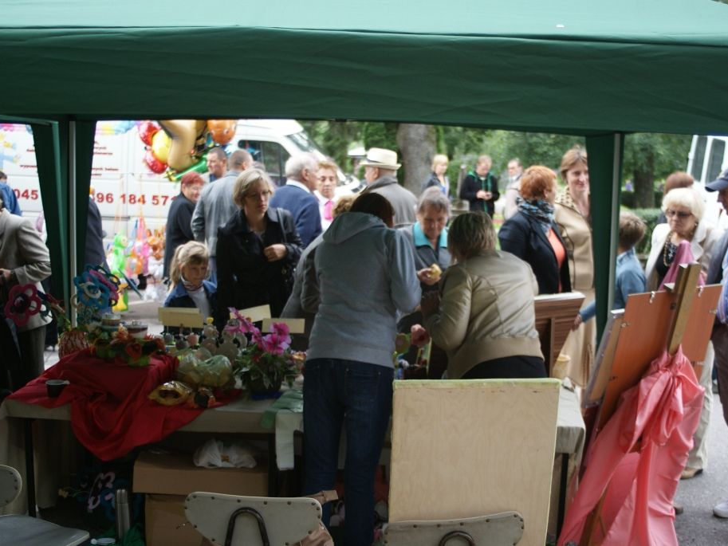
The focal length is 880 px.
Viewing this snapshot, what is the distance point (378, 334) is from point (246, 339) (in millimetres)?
819

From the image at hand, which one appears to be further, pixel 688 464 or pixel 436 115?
pixel 688 464

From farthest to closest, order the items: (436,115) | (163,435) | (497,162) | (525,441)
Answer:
(497,162) > (163,435) > (436,115) > (525,441)

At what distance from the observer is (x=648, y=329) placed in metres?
3.35

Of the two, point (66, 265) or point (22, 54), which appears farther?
point (66, 265)

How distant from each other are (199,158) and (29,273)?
409 centimetres

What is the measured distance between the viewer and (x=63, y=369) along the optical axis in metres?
3.73

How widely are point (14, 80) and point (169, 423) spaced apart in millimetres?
1457

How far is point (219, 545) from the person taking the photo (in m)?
2.52

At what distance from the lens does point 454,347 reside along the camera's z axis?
3.48 metres

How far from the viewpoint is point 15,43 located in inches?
105

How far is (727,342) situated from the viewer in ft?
13.6

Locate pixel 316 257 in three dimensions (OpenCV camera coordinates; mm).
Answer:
(-187, -59, 3415)

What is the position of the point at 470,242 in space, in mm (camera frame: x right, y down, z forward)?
(425, -121, 3492)

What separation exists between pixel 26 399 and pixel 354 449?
1.40 metres

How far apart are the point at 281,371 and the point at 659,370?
1506mm

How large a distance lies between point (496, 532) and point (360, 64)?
4.62 feet

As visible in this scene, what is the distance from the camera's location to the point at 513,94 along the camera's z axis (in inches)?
105

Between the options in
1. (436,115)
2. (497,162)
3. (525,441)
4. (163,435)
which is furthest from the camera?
(497,162)

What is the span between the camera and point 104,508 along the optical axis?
375 cm

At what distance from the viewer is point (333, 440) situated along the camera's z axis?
3.33 metres

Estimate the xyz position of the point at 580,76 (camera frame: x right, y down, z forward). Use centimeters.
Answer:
(65, -59, 263)
